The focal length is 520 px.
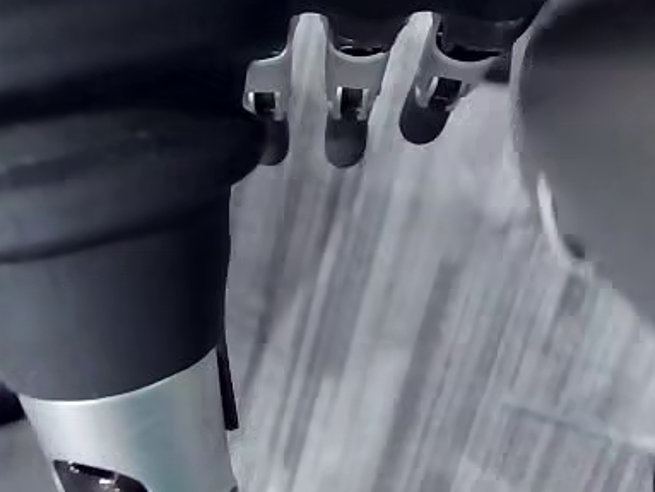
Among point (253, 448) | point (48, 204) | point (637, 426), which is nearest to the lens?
point (48, 204)

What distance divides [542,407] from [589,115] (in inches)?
21.16

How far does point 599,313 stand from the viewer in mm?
579

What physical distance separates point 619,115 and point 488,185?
48.7 cm

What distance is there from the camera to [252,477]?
700mm

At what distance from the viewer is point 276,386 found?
2.242 feet

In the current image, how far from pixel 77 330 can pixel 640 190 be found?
0.404 feet

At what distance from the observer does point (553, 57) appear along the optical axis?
0.148 meters

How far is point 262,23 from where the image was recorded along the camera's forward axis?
0.206 ft

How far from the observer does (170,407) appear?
0.213ft

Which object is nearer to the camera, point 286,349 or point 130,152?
point 130,152

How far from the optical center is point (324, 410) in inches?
26.24

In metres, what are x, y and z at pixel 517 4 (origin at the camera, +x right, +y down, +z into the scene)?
(0.031, -0.040, 0.094)

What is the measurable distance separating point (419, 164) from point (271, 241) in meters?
0.205

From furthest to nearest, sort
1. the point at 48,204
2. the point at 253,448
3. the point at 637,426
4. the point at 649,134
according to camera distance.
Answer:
the point at 253,448, the point at 637,426, the point at 649,134, the point at 48,204

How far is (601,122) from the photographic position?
13.3cm

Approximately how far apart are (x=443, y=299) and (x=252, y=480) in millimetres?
365

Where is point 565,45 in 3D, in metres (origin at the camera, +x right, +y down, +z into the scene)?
(0.059, -0.050, 0.143)

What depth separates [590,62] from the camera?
133 millimetres

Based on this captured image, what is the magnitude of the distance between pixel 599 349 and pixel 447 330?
6.02 inches

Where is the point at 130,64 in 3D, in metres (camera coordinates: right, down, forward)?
(-0.019, -0.018, 0.050)

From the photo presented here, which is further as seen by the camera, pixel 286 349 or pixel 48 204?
pixel 286 349

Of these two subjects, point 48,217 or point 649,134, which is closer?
point 48,217
